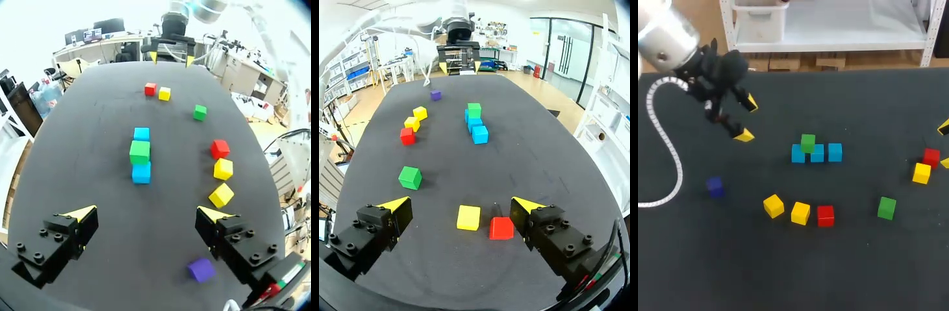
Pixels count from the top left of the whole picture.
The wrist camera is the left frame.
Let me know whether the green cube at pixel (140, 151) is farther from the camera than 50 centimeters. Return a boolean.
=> false
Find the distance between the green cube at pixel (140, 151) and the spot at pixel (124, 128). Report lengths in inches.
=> approx. 5.3 inches
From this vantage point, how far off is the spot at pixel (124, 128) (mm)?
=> approx. 323 millimeters
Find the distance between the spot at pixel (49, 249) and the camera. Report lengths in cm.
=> approx. 3.8 centimeters
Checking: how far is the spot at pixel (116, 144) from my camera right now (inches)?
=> approx. 11.6 inches
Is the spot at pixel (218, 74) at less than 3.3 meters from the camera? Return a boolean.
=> true
